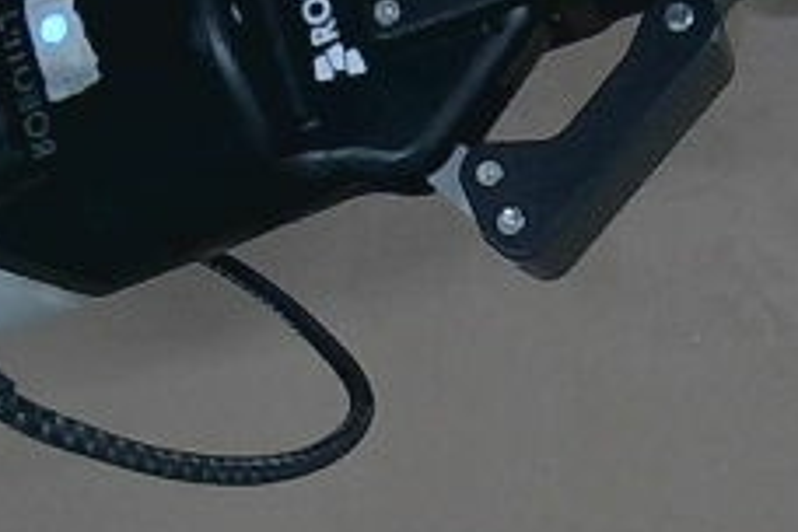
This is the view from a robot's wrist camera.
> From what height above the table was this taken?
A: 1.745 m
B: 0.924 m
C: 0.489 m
C: 0.489 m
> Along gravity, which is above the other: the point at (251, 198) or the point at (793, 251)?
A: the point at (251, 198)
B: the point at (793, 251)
A: the point at (251, 198)
